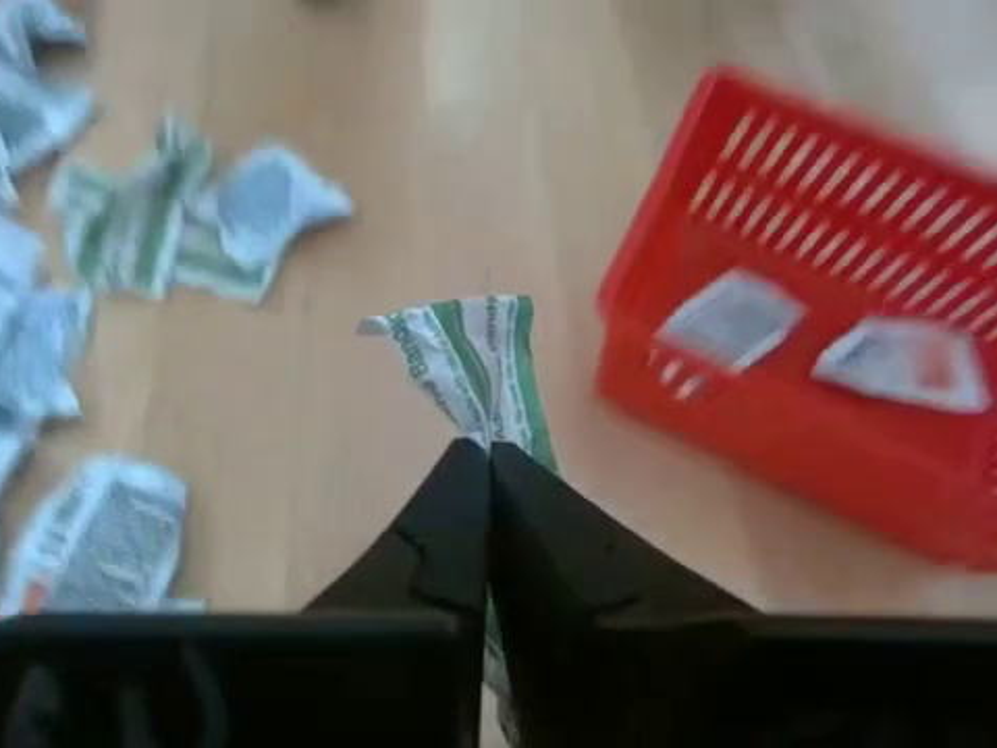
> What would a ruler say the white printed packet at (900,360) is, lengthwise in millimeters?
About 55 mm
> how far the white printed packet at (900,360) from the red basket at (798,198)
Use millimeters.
About 67 mm
